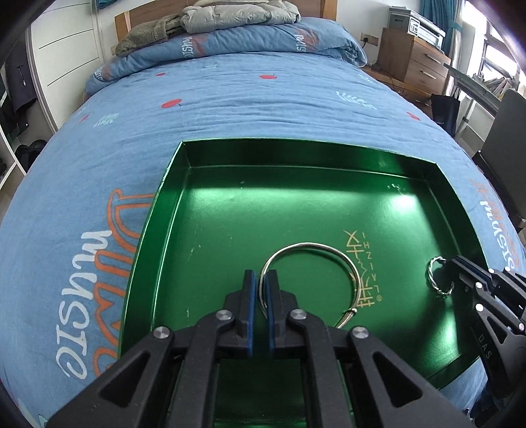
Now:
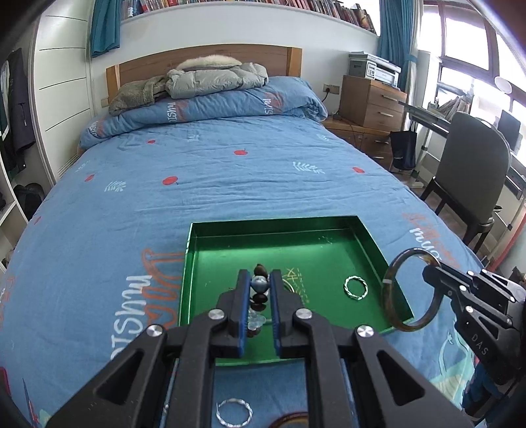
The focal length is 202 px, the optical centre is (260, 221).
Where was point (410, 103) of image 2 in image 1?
[455, 68]
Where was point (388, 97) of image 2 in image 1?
[432, 58]
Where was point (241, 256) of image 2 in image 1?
[262, 201]
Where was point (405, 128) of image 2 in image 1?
[447, 94]
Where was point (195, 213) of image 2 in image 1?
[196, 135]
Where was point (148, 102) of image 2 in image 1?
[160, 39]
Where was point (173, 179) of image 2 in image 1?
[175, 101]
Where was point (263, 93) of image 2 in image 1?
[295, 29]
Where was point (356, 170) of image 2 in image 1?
[411, 115]
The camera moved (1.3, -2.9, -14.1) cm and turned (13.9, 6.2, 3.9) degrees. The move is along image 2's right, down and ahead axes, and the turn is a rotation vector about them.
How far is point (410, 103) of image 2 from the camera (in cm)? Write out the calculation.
Match in image 1: (455, 68)
Lens distortion: too large to triangulate
Estimated depth ≈ 127.1 cm
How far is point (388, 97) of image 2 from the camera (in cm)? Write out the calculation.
Match in image 1: (432, 58)
Lens distortion: too large to triangulate
Estimated depth ≈ 119.8 cm
